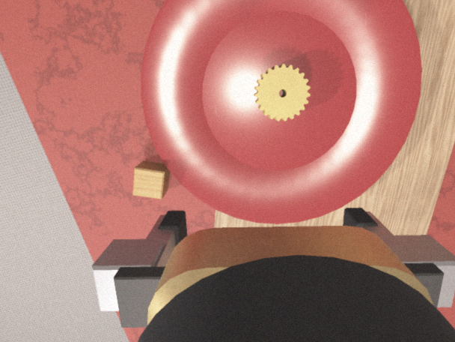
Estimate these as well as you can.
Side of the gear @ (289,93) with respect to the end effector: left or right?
Right
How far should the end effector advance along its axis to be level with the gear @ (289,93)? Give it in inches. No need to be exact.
5 inches
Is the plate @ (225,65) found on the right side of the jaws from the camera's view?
No
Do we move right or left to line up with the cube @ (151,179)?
Left
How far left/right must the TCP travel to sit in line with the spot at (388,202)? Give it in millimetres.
Right: 153 millimetres
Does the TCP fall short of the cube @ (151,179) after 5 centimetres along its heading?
Yes
